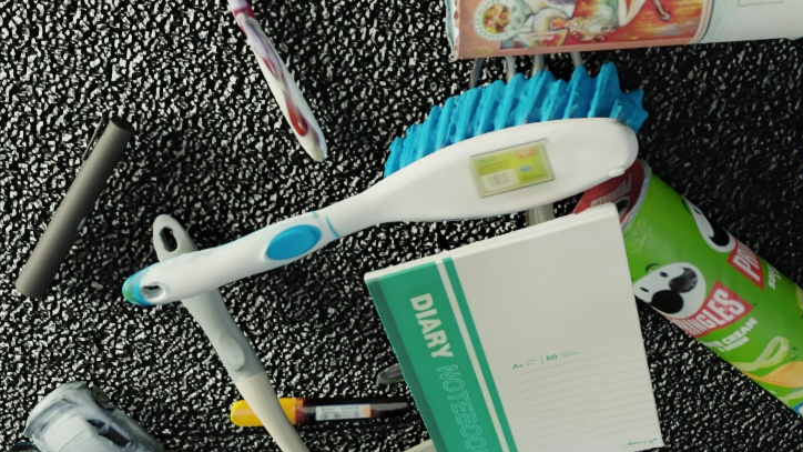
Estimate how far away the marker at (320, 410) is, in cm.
70.0
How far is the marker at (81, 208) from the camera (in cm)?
63.8
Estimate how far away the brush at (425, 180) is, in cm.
60.1
